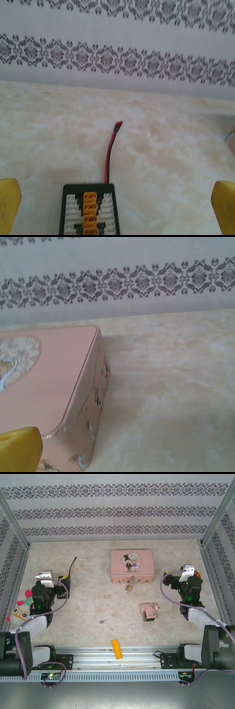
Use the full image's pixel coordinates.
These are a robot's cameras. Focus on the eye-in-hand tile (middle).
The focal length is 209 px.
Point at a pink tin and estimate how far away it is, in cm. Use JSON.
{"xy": [32, 382], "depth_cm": 23.1}
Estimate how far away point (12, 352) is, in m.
0.276
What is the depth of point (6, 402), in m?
0.213
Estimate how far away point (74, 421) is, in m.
0.208
